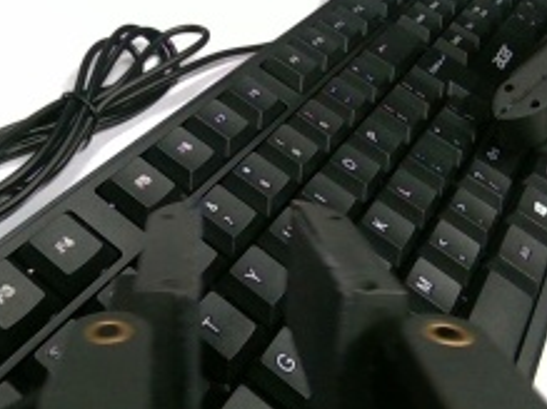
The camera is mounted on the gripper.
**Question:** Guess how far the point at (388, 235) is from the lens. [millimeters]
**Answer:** 161

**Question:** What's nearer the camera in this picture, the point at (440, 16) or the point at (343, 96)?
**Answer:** point at (343, 96)

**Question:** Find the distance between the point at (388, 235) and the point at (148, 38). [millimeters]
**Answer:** 119

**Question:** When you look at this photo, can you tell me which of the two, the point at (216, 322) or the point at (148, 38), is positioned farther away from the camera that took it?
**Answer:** point at (148, 38)

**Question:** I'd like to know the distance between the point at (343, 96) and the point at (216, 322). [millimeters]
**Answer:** 104

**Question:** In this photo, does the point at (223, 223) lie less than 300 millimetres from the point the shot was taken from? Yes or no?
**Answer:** yes

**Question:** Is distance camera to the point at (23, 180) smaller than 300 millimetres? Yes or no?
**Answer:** yes

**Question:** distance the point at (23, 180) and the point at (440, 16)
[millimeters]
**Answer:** 198

